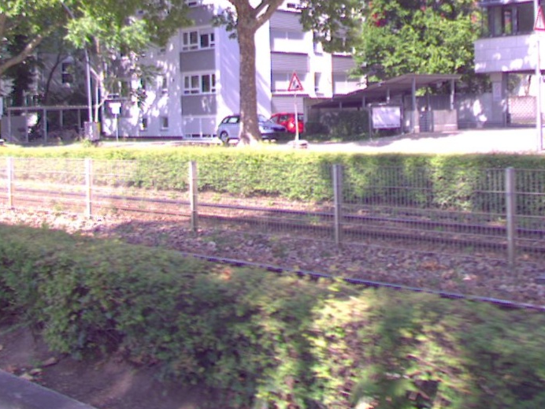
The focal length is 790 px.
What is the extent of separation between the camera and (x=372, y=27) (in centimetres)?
5665

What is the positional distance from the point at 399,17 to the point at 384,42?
76.1 inches

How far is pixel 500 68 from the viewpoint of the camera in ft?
120

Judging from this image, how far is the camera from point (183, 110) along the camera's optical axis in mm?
53815

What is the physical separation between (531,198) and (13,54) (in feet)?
184

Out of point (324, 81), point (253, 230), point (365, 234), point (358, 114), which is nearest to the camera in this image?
point (365, 234)

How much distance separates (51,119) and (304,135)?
29970 mm

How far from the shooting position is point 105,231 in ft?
37.6

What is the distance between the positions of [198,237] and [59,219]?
3698mm

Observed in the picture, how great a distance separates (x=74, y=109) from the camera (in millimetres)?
66644

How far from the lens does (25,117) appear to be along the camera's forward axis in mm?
60891

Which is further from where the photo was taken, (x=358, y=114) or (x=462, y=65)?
(x=462, y=65)

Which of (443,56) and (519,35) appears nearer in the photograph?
(519,35)

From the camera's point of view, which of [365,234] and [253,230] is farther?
[253,230]

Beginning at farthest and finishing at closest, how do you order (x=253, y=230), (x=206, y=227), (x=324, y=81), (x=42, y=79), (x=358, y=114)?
(x=42, y=79) → (x=324, y=81) → (x=358, y=114) → (x=206, y=227) → (x=253, y=230)

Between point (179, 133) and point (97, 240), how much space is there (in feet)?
146

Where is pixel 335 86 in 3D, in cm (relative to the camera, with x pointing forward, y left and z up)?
(5872, -480, 862)

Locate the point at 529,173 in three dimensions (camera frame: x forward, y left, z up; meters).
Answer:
(10.04, -3.38, 0.37)

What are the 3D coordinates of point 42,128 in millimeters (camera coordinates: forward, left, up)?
(64301, 17964, 5989)

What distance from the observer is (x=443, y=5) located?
54042 mm

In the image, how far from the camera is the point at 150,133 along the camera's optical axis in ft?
187

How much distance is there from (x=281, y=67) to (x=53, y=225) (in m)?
43.8

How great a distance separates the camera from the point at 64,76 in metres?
70.3
